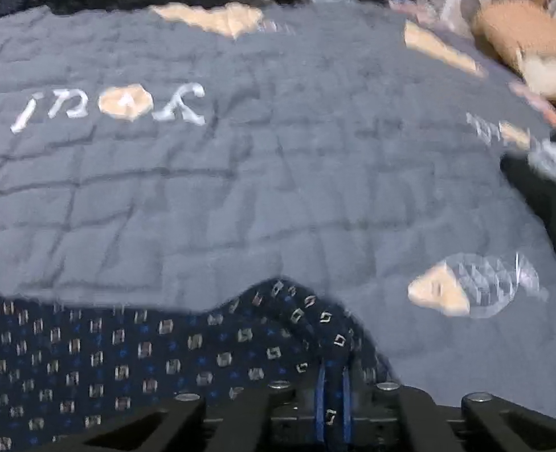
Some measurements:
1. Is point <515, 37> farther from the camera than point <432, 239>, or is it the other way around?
My answer is point <515, 37>.
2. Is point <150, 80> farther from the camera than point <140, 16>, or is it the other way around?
My answer is point <140, 16>.
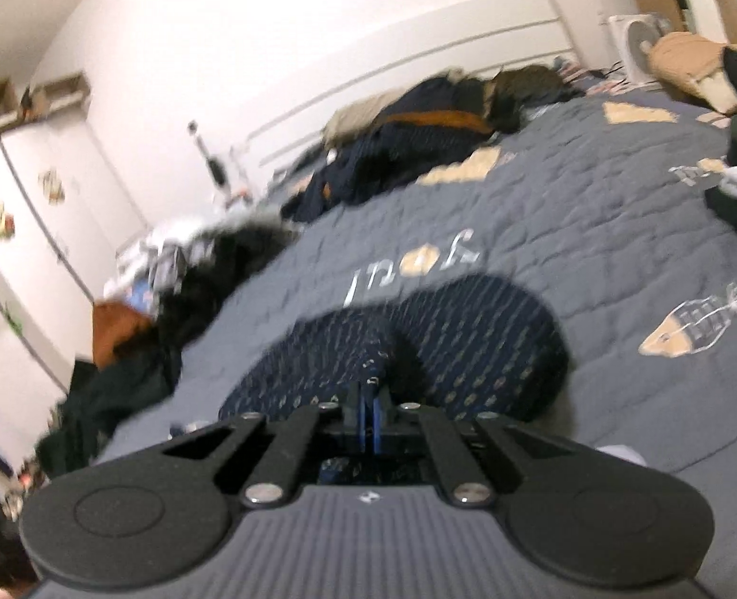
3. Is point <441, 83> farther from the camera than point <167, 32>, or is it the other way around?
My answer is point <167, 32>.
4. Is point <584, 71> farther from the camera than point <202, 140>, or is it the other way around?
My answer is point <202, 140>.
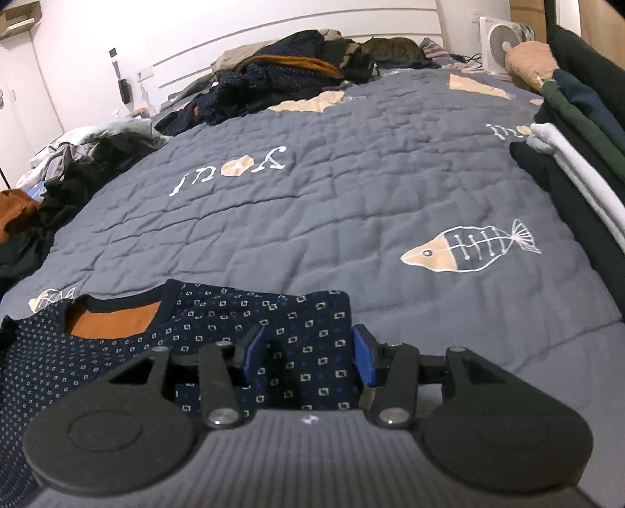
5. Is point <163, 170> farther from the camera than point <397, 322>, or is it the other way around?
My answer is point <163, 170>.
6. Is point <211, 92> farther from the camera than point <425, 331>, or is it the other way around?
My answer is point <211, 92>.
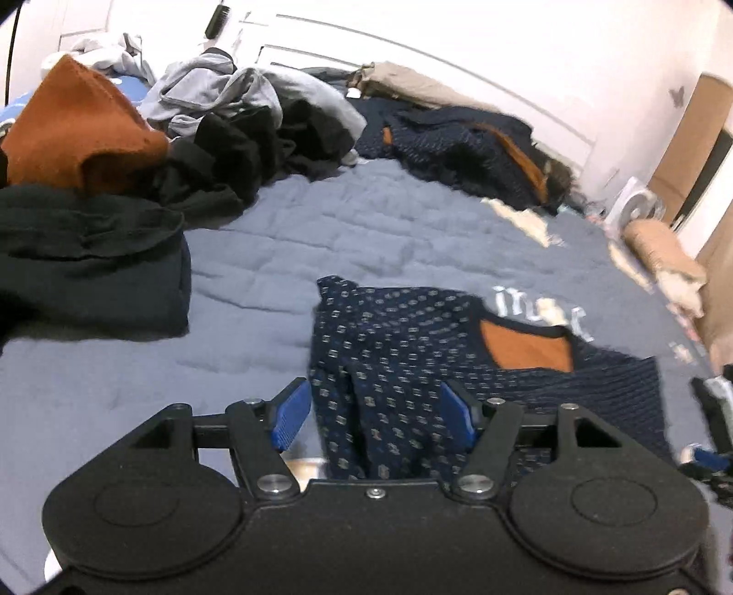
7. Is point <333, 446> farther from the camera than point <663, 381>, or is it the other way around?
My answer is point <663, 381>.
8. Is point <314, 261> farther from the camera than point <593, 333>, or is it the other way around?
My answer is point <593, 333>.
